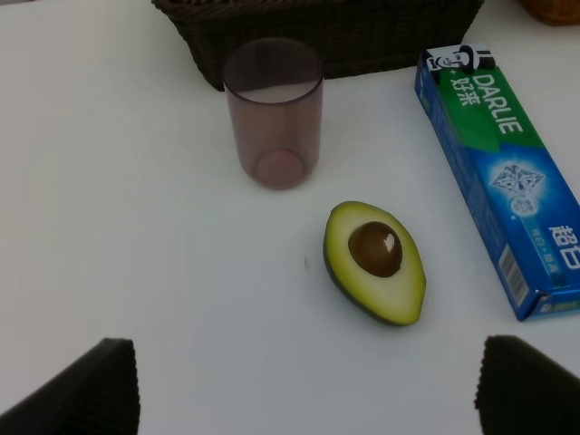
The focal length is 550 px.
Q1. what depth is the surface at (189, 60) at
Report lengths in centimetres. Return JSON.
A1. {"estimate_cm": 51.4}

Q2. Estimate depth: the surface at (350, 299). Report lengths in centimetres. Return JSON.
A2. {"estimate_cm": 35.4}

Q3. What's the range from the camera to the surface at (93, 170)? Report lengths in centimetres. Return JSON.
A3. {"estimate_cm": 43.4}

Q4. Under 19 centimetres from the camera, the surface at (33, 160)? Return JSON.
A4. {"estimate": false}

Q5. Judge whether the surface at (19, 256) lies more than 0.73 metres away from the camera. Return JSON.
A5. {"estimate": false}

